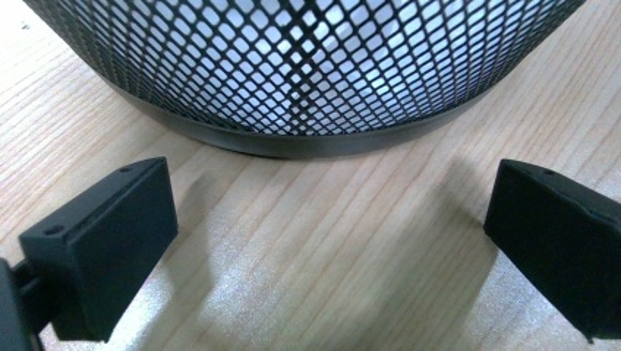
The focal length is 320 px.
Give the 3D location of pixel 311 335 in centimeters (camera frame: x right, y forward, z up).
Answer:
(0.1, 9.3, -4.7)

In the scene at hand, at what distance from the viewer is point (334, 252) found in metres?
0.102

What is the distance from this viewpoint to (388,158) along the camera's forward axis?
114mm

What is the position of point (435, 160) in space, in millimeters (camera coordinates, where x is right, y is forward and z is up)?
(46, 115, 5)

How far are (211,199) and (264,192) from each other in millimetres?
18

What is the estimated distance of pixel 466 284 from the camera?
0.325ft

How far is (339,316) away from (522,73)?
0.116 meters

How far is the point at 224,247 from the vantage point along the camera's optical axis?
102 mm

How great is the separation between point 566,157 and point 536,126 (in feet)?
0.049

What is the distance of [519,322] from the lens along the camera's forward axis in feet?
0.312

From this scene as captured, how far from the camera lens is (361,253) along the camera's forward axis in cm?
10.2

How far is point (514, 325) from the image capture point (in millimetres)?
95

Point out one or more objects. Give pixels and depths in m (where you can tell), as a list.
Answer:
- mesh waste bin (308, 72)
- wooden table (315, 247): 0.103 m

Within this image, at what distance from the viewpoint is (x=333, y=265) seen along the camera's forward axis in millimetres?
101
